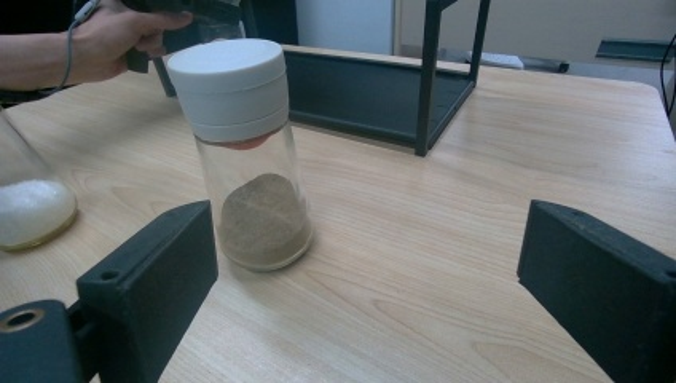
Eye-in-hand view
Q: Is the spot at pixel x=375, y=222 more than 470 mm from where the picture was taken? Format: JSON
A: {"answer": false}
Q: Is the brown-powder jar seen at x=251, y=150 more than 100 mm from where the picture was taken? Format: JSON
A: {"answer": true}
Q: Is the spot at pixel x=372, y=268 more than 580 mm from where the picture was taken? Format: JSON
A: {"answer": false}
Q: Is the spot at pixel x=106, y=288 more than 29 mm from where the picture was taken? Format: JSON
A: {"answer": true}
